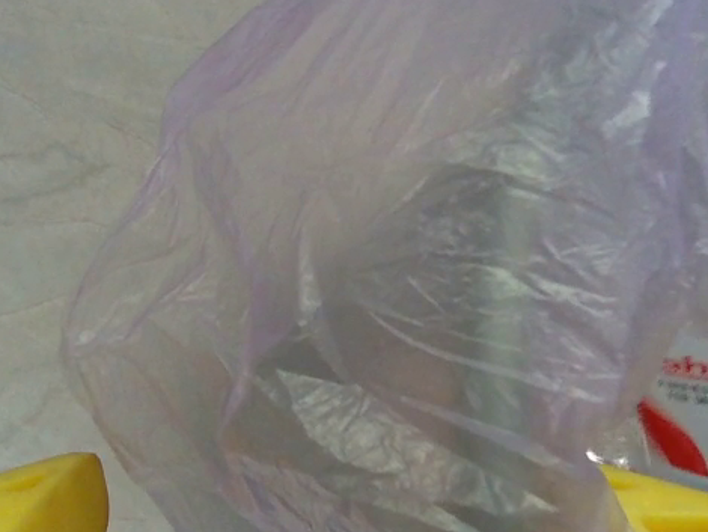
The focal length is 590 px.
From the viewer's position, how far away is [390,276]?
63mm

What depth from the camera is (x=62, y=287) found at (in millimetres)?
308

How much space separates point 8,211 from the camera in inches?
12.01

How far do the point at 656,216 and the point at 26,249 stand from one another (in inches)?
12.45

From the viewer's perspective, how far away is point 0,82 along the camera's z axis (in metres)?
0.320

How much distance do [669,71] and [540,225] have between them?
0.082ft

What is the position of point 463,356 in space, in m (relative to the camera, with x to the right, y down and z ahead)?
(0.011, 0.009, 0.061)

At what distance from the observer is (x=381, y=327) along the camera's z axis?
0.062 metres

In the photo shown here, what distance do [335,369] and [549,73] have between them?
0.130ft

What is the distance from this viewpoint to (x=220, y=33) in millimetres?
393

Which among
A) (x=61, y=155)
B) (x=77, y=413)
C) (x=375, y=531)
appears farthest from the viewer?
(x=61, y=155)

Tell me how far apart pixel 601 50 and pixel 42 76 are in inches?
13.77

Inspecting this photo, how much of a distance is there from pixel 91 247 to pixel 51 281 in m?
0.028

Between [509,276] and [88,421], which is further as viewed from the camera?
[88,421]

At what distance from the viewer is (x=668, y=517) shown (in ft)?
0.238

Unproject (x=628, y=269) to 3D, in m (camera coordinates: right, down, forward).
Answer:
(0.030, 0.000, 0.066)

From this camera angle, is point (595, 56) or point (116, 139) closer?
point (595, 56)

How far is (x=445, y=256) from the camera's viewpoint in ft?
0.207

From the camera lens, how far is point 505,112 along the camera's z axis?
0.065 meters

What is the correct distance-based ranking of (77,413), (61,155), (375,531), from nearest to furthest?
1. (375,531)
2. (77,413)
3. (61,155)

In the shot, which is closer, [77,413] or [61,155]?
[77,413]

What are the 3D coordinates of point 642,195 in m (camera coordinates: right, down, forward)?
(0.032, -0.008, 0.068)
